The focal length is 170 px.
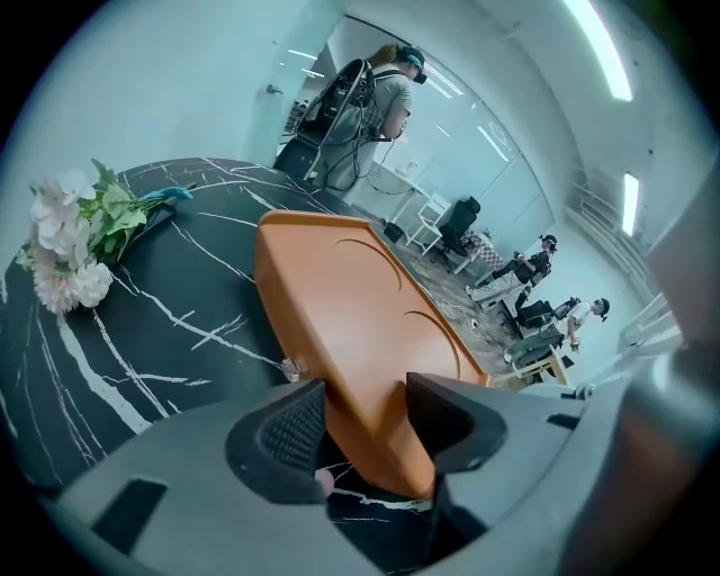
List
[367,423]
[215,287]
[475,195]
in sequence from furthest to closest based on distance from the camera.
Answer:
[475,195] → [215,287] → [367,423]

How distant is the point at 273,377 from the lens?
127 millimetres

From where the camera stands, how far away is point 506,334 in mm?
2567

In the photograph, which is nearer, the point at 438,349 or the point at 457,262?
the point at 438,349

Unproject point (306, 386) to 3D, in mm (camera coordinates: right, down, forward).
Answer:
(-28, 48, 76)

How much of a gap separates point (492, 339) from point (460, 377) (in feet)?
9.090

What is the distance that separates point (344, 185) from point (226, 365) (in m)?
1.020

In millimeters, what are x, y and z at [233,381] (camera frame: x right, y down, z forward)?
(-105, 74, 107)

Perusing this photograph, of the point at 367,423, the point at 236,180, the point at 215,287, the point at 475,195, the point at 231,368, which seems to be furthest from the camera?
the point at 475,195

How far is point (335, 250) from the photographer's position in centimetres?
16.2

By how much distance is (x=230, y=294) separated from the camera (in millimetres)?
149

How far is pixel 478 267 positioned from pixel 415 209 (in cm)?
169.3

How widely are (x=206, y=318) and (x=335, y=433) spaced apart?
0.148m

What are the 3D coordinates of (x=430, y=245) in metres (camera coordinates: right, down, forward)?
(1.059, -0.708, 2.524)

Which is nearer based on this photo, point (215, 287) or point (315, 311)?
point (315, 311)

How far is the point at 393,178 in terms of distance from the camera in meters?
2.091

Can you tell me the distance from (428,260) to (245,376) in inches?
106.78

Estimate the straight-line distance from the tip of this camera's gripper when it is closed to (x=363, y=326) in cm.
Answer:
3.0

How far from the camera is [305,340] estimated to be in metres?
0.108

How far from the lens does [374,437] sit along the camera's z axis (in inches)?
3.01

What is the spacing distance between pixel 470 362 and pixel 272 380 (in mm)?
193

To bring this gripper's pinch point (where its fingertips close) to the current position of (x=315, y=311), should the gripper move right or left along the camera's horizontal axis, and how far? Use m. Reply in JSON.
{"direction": "left", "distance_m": 0.038}

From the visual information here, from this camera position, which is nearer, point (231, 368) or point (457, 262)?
point (231, 368)

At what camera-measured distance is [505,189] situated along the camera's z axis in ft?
7.140

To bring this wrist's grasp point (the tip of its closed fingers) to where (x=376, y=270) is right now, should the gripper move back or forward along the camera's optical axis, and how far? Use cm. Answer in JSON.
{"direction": "forward", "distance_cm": 6.5}

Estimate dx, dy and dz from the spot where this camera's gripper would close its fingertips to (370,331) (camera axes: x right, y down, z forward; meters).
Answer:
(-0.003, -0.026, 0.003)

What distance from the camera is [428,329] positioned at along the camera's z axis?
15.9 cm
